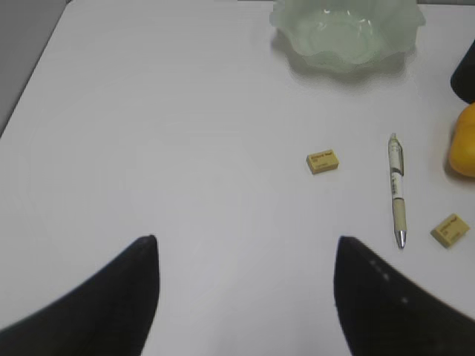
Q1. From which side should air be blown at the mango to move it toward the photo's middle, right or left?
A1. Right.

Q2. Going from the top of the image toward the bottom, which do you get to later: the mango or the eraser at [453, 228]?
A2. The eraser.

